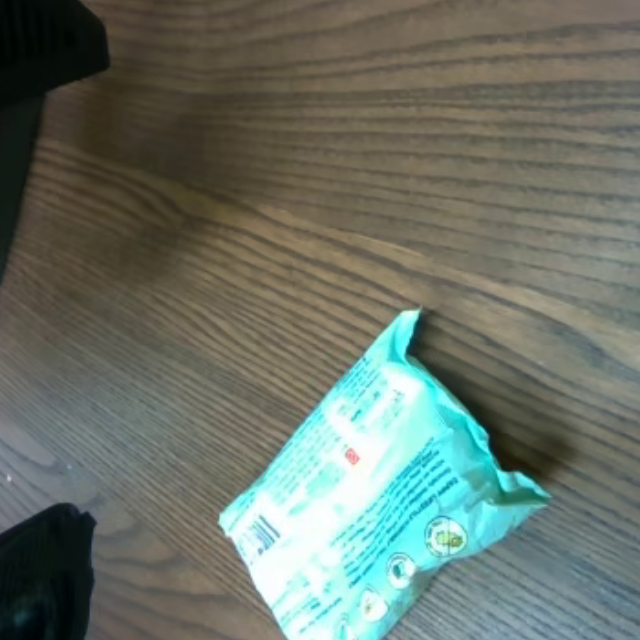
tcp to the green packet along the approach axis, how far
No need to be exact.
7 cm
